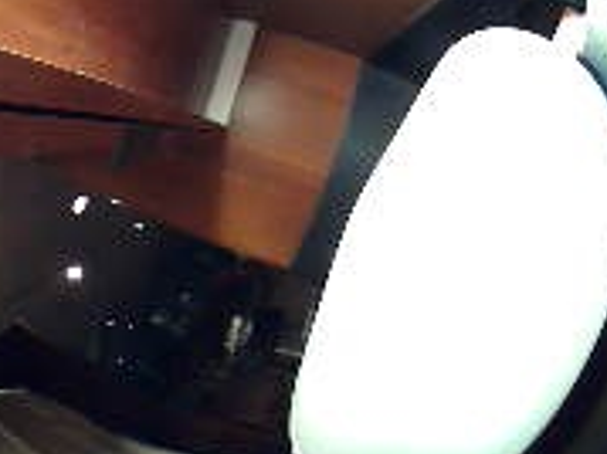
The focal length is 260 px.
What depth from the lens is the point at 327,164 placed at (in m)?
0.713

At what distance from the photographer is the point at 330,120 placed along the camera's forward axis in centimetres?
70.0

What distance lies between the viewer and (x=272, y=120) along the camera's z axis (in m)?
0.643

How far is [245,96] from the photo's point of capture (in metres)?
0.596
